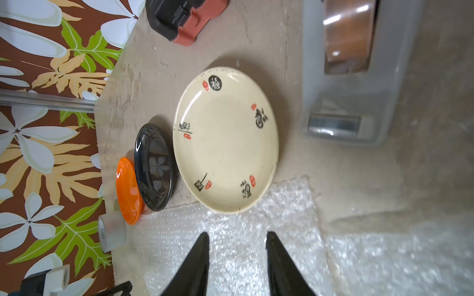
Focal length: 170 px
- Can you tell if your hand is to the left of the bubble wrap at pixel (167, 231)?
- No
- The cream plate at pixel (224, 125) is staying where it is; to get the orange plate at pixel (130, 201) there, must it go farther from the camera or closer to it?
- Closer
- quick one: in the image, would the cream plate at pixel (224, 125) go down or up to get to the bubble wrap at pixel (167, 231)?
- Down
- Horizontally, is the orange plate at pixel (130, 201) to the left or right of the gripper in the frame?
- Left
